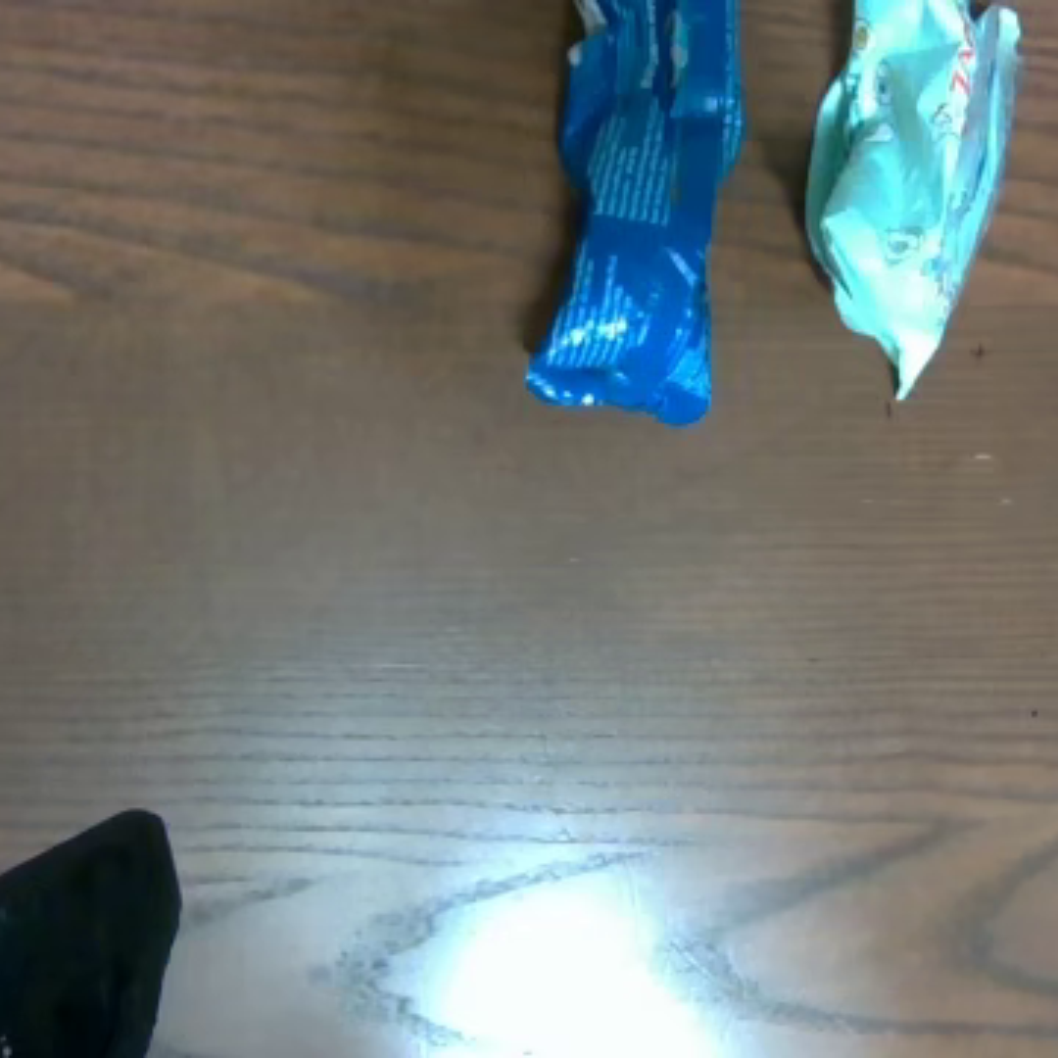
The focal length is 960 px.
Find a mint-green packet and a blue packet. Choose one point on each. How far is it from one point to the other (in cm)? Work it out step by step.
Mint-green packet: pixel (921, 98), depth ≈ 28.2 cm
Blue packet: pixel (653, 130), depth ≈ 27.7 cm
Difference in the image plane ≈ 8.0 cm
Depth difference = 28.2 - 27.7 = 0.5 cm
Total distance = sqrt(difference in the image plane^2 + depth difference^2) = sqrt(8.0^2 + 0.5^2) = 8.0 cm
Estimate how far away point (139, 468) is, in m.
0.290
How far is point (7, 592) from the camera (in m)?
0.286
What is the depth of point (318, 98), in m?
0.292
